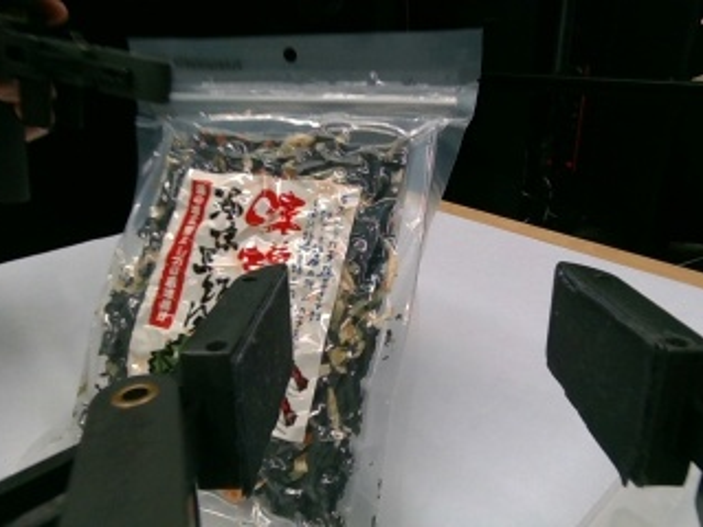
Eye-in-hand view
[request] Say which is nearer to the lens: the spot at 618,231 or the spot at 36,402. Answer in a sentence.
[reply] The spot at 36,402 is in front.
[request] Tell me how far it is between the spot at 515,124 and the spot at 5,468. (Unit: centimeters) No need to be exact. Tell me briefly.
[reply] About 158 centimetres apart.
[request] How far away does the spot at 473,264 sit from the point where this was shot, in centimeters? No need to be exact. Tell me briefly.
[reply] 44 centimetres, roughly.
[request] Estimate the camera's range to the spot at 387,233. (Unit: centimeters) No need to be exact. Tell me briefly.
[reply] Roughly 23 centimetres from the viewpoint.
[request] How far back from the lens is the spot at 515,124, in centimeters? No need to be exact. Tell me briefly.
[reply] 155 centimetres or so.
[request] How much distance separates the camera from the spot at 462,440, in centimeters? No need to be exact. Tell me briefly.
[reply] Looks like 26 centimetres.
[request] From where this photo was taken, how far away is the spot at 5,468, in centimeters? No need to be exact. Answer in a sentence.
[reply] It's roughly 26 centimetres from the lens.
